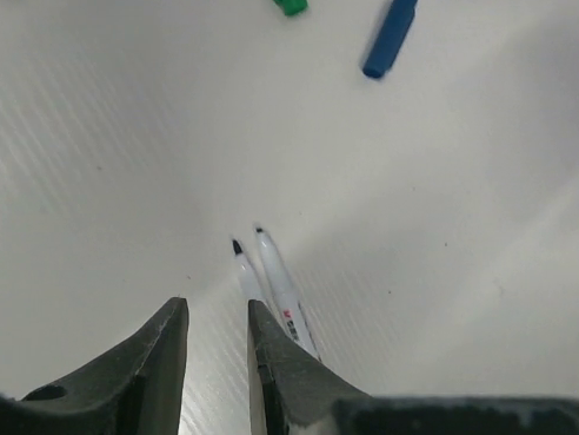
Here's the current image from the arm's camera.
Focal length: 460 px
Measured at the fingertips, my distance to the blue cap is 0.164 m.
